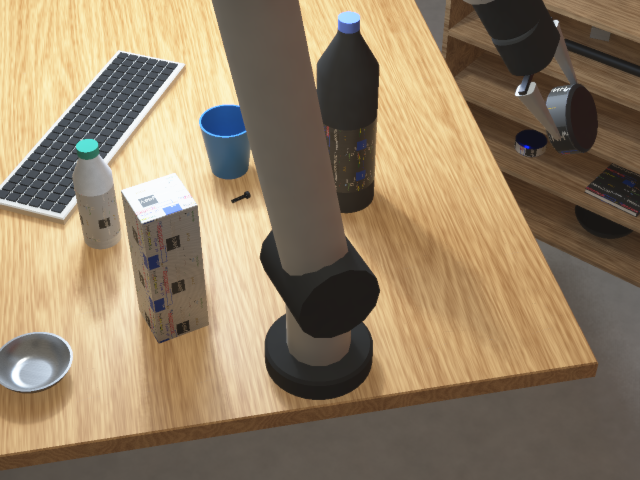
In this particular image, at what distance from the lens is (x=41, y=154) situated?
176.7cm

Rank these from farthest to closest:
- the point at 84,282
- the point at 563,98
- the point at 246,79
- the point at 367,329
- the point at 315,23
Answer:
the point at 315,23 > the point at 84,282 > the point at 367,329 > the point at 563,98 > the point at 246,79

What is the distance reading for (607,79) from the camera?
2.67m

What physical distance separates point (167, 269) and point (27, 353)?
0.745 feet

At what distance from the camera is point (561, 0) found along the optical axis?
2.61 m

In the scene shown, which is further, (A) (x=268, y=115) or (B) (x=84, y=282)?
(B) (x=84, y=282)

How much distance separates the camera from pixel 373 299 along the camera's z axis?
1.35m

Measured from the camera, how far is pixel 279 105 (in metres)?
1.12

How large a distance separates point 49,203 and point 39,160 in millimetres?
108

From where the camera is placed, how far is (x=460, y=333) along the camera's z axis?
59.36 inches

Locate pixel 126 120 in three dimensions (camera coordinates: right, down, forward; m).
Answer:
(-0.315, -0.195, 1.830)

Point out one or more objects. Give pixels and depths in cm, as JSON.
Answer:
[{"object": "bottle", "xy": [96, 197], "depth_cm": 156.3}, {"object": "keyboard", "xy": [88, 117], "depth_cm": 183.5}]

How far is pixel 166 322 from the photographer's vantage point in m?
1.47

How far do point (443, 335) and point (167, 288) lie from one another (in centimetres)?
37.3

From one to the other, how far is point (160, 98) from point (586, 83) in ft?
3.91

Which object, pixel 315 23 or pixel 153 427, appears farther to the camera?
pixel 315 23

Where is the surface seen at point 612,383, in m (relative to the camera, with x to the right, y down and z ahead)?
(0.693, 0.340, 2.662)

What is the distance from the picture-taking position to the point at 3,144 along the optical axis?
5.938 feet
